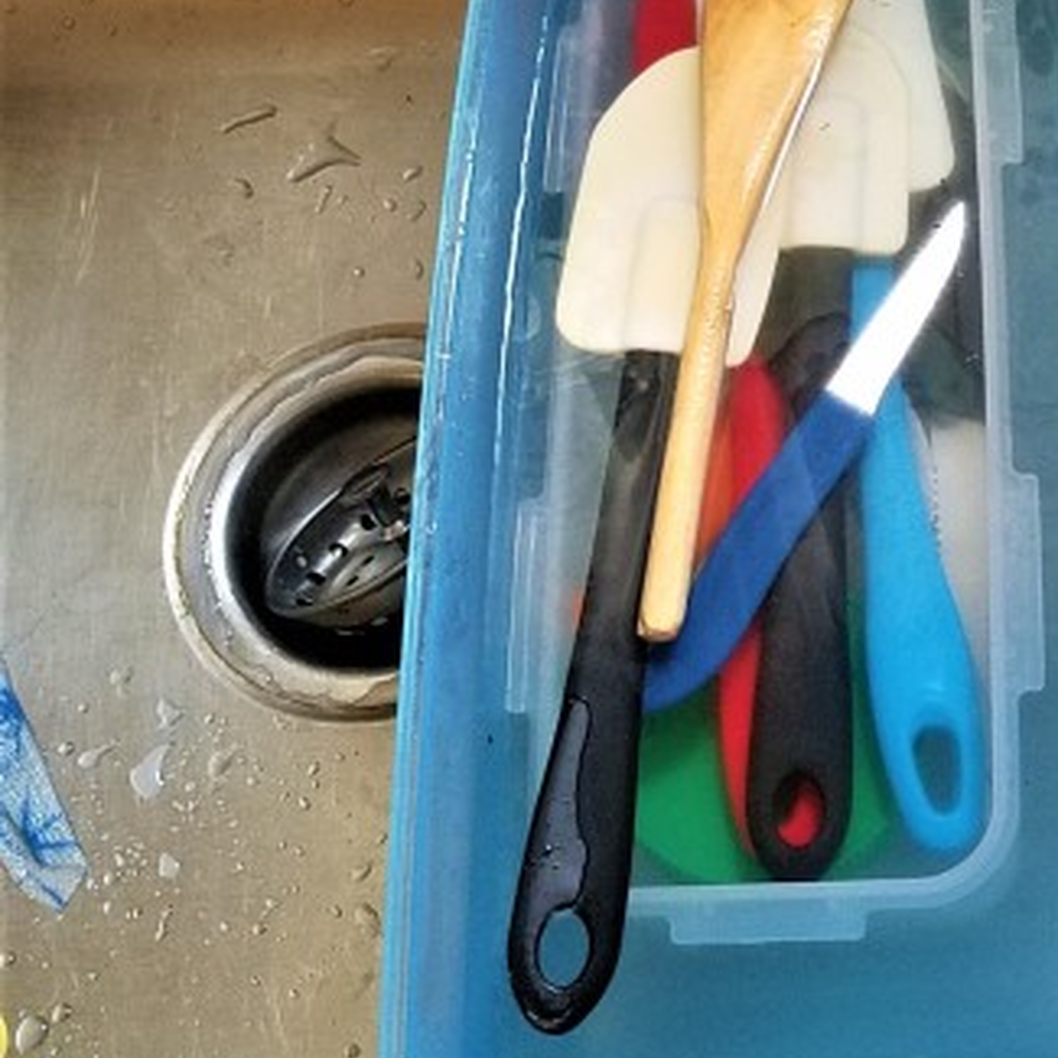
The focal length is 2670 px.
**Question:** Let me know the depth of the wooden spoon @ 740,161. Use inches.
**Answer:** 29.5 in

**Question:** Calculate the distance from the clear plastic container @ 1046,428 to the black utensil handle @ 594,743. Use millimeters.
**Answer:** 151 mm

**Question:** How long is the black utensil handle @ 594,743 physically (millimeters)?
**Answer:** 173 mm

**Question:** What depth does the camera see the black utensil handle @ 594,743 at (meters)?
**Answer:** 0.680 m

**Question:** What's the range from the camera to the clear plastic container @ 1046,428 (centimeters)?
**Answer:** 72.7 cm

